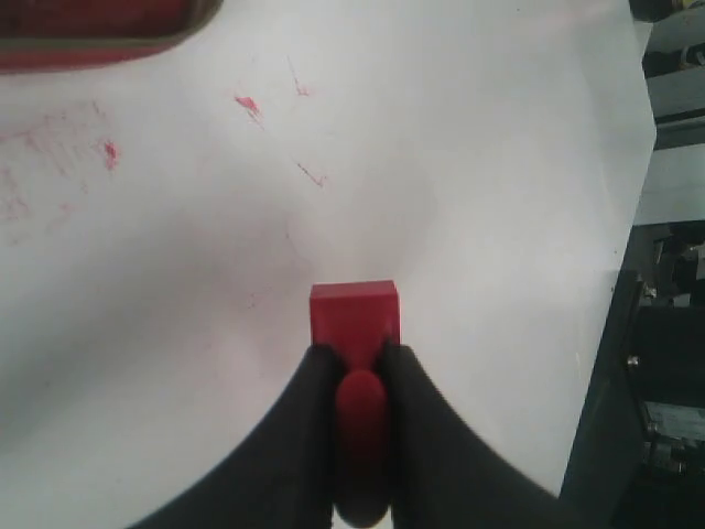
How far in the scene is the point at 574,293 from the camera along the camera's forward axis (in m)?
0.351

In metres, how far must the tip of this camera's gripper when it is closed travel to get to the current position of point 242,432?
0.044

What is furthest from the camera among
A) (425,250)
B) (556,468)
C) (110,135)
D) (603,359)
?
(603,359)

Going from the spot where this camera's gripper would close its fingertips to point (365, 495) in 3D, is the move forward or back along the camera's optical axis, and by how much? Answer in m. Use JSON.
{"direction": "back", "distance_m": 0.019}

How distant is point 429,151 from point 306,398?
0.513 ft

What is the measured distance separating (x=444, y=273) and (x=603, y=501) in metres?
0.232

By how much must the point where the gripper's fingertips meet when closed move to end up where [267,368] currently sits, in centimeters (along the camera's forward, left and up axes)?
(3.3, 2.5, -0.4)

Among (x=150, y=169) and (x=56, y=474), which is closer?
(x=56, y=474)

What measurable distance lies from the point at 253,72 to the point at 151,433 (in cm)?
10.1

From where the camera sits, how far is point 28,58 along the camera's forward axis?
0.108 meters

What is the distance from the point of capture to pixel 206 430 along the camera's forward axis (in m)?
0.137

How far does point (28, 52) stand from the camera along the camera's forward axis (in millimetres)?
105

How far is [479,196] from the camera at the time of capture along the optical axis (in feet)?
0.854

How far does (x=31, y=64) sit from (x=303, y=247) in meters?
0.084

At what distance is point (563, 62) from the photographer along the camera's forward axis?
375mm

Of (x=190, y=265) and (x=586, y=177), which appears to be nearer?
(x=190, y=265)

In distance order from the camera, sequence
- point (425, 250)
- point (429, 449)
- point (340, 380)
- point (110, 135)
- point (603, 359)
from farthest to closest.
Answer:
point (603, 359) > point (425, 250) > point (110, 135) > point (340, 380) > point (429, 449)

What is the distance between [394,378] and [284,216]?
77 millimetres

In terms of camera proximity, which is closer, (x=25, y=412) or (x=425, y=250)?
(x=25, y=412)

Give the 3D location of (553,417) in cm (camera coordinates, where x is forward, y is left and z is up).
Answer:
(30.5, -11.3, -9.9)

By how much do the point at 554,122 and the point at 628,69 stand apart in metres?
0.236

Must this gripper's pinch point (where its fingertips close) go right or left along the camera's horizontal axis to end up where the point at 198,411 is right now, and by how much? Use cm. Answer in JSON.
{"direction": "left", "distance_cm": 3.9}

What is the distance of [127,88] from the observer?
12.9 cm

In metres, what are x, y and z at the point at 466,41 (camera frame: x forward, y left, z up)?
(0.264, -0.056, 0.096)

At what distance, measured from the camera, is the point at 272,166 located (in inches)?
6.33

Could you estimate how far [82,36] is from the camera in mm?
113

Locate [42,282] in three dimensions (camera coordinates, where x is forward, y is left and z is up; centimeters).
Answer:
(11.1, 6.3, -0.9)
